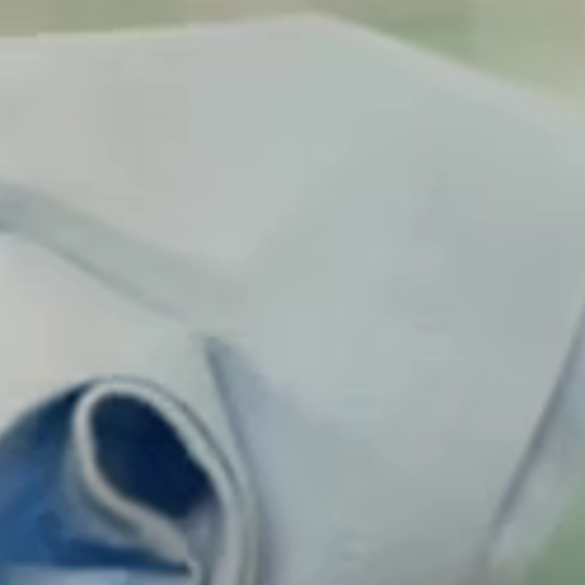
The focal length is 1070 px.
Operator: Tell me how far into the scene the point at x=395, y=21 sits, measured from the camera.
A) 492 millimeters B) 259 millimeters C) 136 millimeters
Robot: B
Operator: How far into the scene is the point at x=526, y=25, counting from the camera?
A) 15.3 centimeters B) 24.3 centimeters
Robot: B
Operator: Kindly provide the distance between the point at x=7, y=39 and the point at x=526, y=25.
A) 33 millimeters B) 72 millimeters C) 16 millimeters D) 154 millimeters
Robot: D
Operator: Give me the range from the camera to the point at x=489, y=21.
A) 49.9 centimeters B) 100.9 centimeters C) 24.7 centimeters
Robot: C
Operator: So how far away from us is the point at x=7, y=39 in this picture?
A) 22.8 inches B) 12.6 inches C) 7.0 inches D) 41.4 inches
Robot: B
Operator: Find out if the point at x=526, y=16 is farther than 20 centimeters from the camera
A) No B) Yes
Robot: B
